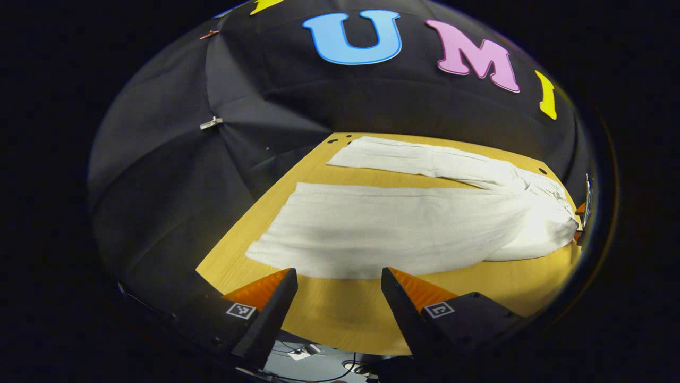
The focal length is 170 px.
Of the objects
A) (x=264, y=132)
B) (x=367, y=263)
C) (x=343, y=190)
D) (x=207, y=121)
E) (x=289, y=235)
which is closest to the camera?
(x=367, y=263)

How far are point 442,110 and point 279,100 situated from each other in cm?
65.5

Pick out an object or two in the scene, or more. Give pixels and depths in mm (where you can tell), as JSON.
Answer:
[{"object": "floor", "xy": [319, 361]}, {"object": "wooden table", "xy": [329, 319], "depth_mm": 163}]

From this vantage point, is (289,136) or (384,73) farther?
(289,136)

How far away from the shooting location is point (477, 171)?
1.207ft

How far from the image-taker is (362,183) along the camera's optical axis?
399 millimetres

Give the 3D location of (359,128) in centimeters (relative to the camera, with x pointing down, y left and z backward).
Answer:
(-31.7, -8.5, -66.3)

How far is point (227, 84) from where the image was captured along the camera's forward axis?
465 millimetres

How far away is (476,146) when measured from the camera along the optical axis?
49.6 cm

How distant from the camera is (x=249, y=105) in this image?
1.890 ft

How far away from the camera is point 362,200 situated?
0.343 m

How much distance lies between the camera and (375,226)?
0.284 m

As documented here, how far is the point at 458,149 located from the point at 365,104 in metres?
0.393

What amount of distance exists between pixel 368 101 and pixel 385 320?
0.691 metres

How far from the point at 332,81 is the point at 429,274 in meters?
0.684

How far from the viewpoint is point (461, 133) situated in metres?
0.498

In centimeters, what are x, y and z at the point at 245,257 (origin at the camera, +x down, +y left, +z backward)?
(12.6, 16.7, -24.9)

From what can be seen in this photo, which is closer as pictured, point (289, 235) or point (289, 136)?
point (289, 235)
